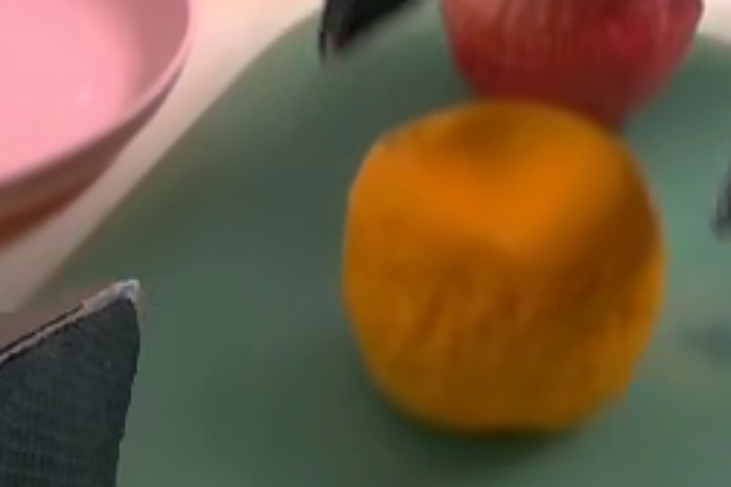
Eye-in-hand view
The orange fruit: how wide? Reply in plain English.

A grasp on the orange fruit requires a jaw opening of about 6.4 cm.

